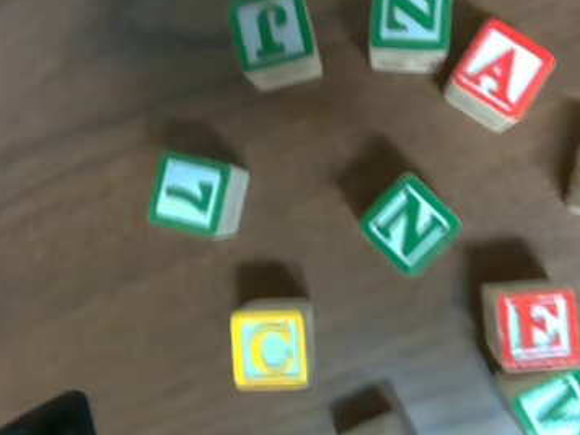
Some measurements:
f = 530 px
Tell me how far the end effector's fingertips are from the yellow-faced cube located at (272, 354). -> 119 millimetres.
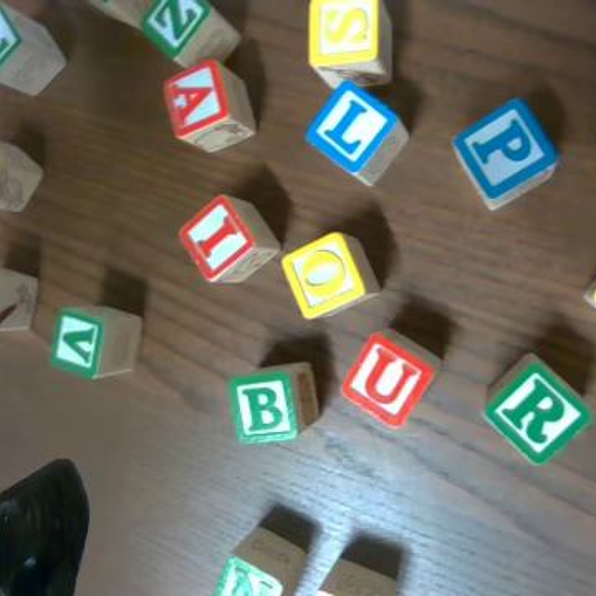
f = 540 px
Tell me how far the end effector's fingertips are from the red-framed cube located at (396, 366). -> 128 millimetres.
